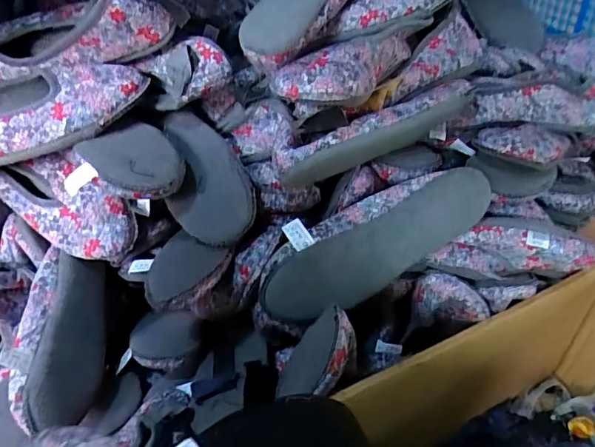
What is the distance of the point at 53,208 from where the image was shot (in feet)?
1.76

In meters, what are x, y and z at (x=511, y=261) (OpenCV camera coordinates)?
(0.233, 0.042, 0.542)

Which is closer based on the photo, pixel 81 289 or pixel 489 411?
pixel 81 289

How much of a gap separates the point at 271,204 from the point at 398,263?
0.15 meters

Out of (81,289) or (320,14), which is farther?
(81,289)

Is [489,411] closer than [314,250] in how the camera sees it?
No

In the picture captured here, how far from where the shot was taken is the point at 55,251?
1.817 ft

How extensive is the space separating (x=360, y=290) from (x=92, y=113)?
318 mm

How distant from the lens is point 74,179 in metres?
0.47

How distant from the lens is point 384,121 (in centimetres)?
51.2

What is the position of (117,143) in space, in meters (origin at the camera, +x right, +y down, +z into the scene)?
(-0.177, -0.078, 0.488)

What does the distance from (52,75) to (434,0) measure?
0.43 m

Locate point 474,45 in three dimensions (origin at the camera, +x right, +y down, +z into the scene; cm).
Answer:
(22.8, -23.0, 64.3)

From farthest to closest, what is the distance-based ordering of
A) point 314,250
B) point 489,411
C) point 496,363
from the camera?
point 489,411, point 496,363, point 314,250

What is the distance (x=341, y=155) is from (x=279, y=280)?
0.466 ft

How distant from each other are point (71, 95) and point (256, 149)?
19.2 centimetres

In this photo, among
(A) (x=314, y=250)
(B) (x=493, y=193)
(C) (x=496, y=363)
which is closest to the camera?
(A) (x=314, y=250)

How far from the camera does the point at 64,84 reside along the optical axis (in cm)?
50.0

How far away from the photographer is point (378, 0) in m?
0.58

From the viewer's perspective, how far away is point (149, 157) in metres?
0.47

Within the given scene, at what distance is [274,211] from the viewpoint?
22.07 inches

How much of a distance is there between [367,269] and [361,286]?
2.2cm

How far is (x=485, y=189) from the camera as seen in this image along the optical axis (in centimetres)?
52.8
